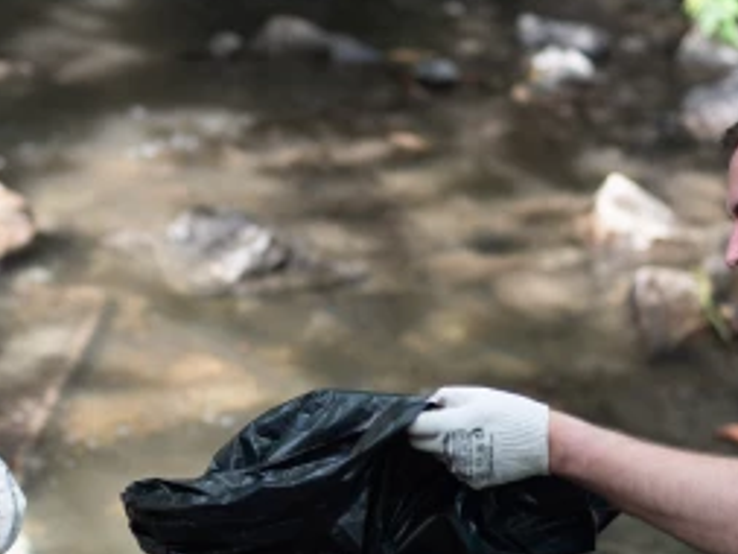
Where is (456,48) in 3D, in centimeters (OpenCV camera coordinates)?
(38, -99, 798)

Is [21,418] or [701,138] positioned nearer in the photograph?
[21,418]

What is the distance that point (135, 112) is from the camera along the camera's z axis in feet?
23.0

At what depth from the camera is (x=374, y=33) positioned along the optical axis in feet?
26.5

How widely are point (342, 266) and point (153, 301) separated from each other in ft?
2.19

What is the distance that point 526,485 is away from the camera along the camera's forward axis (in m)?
2.16

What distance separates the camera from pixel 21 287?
5.59 meters

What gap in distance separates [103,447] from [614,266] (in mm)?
1988

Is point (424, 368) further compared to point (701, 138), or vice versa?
point (701, 138)

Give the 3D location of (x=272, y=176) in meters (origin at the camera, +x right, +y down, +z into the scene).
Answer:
(-0.35, -0.36, 6.52)

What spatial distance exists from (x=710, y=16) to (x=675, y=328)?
3.54 feet

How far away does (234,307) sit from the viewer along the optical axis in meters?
5.56

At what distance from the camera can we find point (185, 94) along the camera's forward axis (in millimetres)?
7236

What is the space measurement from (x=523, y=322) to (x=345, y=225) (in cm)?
84

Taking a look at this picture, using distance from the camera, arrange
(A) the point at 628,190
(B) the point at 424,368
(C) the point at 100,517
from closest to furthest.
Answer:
(C) the point at 100,517, (B) the point at 424,368, (A) the point at 628,190

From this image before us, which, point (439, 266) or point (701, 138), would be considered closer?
point (439, 266)

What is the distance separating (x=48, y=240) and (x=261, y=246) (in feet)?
2.38

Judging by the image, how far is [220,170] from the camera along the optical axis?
654cm

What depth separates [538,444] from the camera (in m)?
2.06

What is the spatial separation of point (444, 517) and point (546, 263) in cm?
387

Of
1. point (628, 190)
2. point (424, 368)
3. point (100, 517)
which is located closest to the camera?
point (100, 517)

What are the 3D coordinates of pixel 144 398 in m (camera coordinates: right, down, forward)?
(-0.63, 0.34, 5.03)

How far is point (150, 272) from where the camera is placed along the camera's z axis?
5.73m
